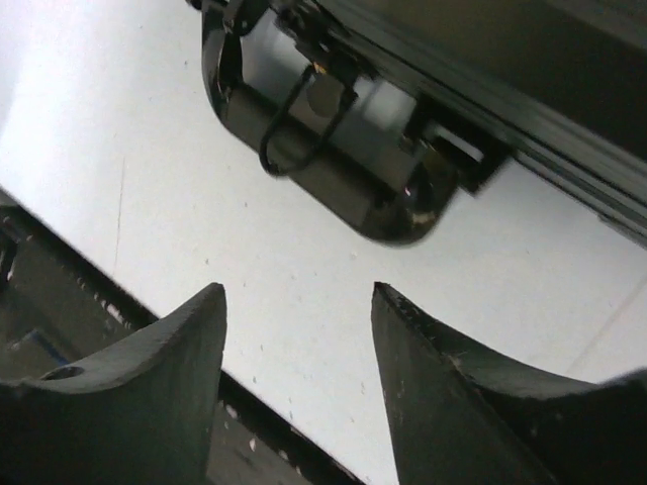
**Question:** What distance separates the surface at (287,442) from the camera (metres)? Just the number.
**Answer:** 0.226

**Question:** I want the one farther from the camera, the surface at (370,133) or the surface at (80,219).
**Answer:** surface at (80,219)

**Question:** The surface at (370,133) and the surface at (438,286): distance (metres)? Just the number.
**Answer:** 0.075

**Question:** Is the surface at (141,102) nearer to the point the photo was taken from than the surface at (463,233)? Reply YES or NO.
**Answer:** NO

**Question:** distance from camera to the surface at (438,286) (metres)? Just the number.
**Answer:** 0.191

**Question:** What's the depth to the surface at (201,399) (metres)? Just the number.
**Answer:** 0.108

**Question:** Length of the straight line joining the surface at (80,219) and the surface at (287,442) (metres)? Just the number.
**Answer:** 0.197

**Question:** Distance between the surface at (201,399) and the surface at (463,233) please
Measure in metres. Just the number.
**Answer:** 0.126

